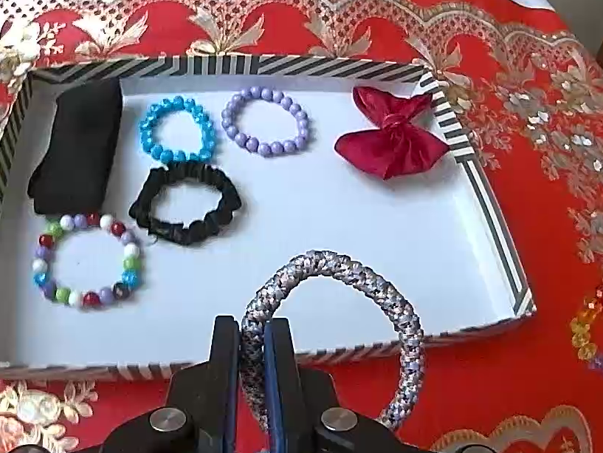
To reach the black scrunchie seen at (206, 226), which way would the striped tray seen at (435, 233) need to slide across the image, right or left?
Answer:
left
Which side of the image would the red bow move toward on its way to the black scrunchie, the left or the right?
Answer:
left
Does the black scrunchie measure narrower than 100 millimetres? Return a boolean.
Answer:
true
Toward the red bow in the image: is the striped tray seen at (435, 233) moved up or down?
Answer:
up
Against the black scrunchie, is the red bow down or up in the picture?
Answer:
up
